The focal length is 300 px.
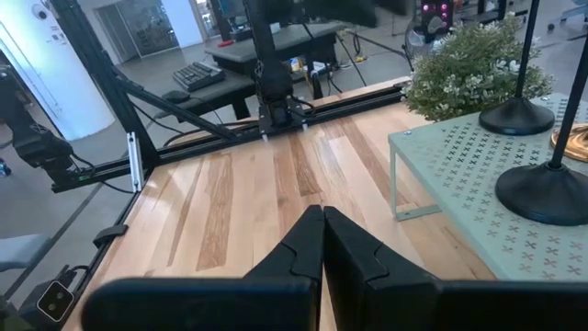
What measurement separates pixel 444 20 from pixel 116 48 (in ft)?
14.267

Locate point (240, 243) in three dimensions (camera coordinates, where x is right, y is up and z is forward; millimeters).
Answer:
(-84, -118, 463)

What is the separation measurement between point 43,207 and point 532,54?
2.994 metres

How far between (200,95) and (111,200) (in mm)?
457

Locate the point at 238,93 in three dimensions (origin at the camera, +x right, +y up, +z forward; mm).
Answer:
(-189, 251, 1008)

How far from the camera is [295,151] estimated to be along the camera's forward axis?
2.200 ft

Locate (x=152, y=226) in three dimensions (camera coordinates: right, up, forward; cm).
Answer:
(-26.3, -11.0, 55.1)

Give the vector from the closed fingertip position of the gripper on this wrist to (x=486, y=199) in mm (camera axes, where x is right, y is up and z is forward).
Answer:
(149, -8, 136)

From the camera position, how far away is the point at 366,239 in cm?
7.7

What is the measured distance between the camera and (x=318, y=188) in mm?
537

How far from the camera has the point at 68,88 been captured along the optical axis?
10.915ft

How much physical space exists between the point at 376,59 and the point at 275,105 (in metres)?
3.348

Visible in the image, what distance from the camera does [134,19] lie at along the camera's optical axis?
418.7 centimetres

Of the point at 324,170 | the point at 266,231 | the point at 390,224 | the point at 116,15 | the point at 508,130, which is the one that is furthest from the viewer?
the point at 116,15

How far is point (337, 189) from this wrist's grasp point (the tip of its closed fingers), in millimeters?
416

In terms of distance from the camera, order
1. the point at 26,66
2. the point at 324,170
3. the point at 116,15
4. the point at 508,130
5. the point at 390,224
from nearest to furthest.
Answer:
the point at 508,130 → the point at 390,224 → the point at 324,170 → the point at 26,66 → the point at 116,15

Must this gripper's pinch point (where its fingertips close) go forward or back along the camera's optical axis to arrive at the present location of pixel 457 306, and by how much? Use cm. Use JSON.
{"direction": "back", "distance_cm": 7.6}

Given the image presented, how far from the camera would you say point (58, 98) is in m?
3.325

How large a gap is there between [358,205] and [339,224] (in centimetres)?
40.1

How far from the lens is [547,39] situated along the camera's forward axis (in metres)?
2.896

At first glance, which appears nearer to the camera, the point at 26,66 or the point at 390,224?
the point at 390,224

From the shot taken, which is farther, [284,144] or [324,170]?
[284,144]

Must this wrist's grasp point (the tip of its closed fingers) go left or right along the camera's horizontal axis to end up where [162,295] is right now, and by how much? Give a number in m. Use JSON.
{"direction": "left", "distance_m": 0.026}

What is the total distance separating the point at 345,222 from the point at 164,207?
58.2 centimetres

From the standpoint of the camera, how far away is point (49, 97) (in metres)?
3.303

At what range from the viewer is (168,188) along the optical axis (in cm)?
65.7

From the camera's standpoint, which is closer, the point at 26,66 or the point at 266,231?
the point at 266,231
